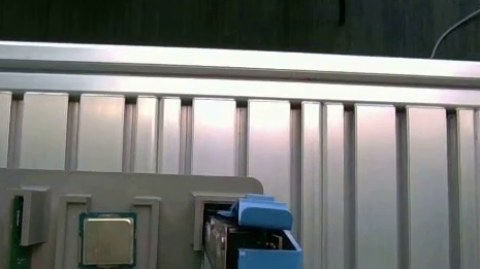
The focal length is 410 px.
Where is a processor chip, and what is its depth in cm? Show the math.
Position in the image: (107, 234)
Edges: (82, 241), (134, 241)
Apparent size = 134 - 82 = 52 px
True size ≈ 3.3 cm
Distance = focal length × true size / apparent size = 410 × 3.3 / 52 = 26.0 cm
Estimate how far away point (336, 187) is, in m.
0.29
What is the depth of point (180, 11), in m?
1.12
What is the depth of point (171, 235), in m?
0.28
